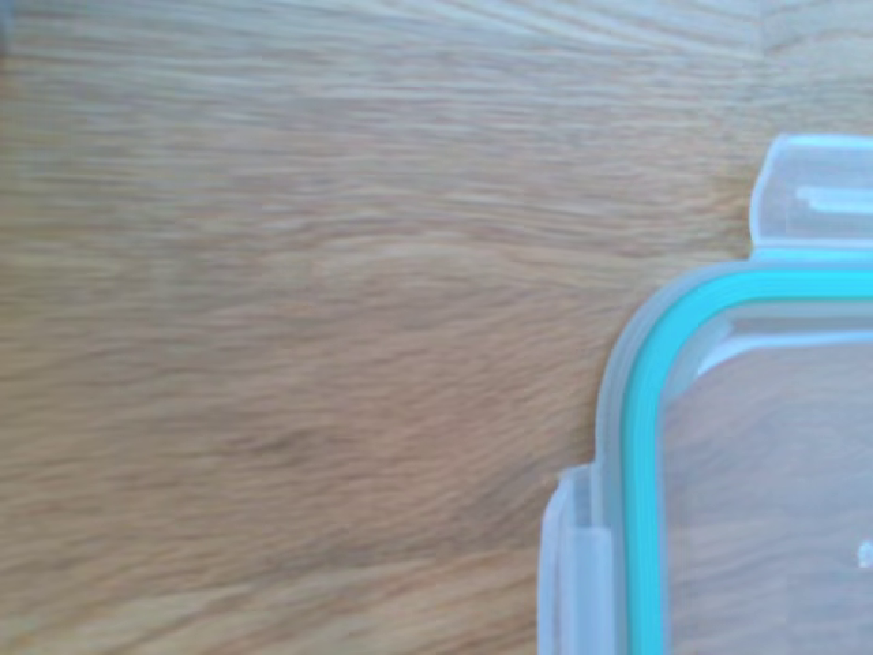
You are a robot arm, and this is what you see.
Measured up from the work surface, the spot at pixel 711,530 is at 0 cm.
